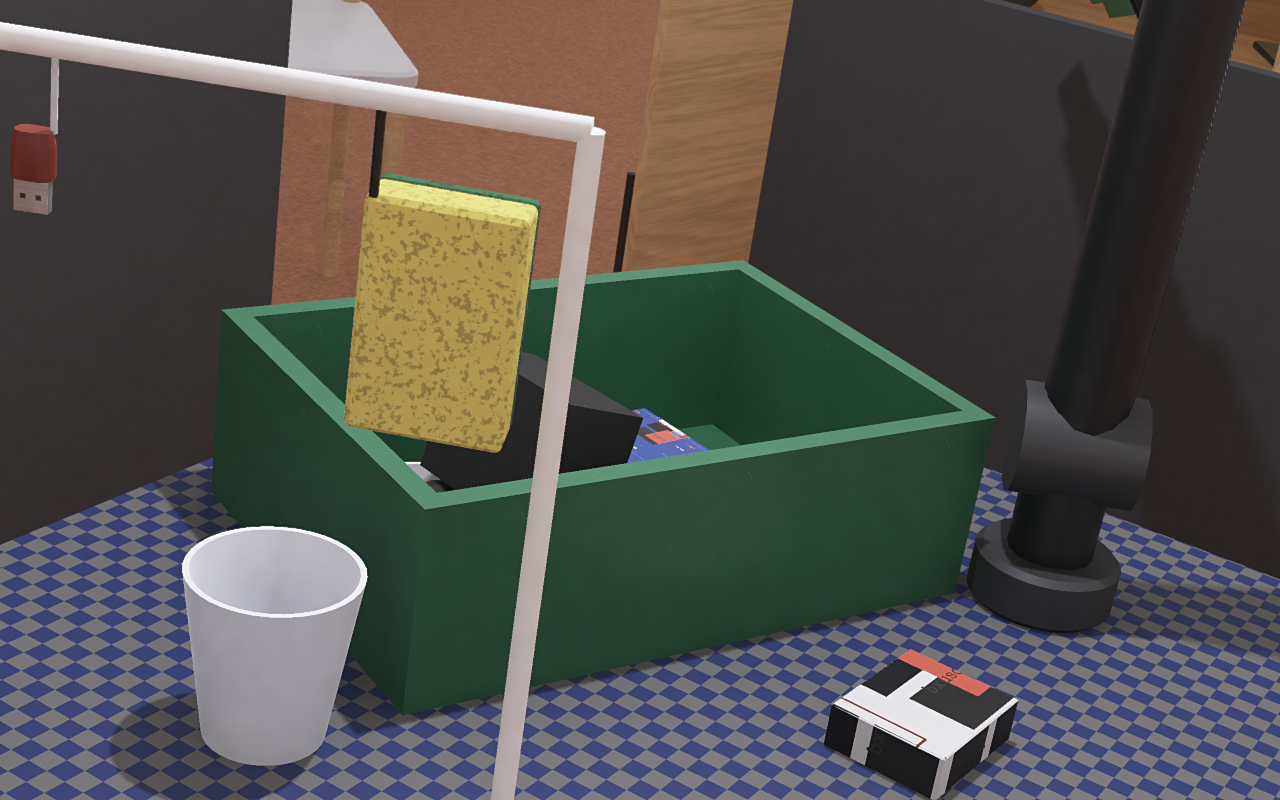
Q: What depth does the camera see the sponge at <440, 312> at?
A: 68.7 centimetres
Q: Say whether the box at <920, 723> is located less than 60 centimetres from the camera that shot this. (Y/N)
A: N
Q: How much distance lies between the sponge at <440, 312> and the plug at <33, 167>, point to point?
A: 14.4 centimetres
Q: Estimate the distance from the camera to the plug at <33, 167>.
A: 67.5 centimetres
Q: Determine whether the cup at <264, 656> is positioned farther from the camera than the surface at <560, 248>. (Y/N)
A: N
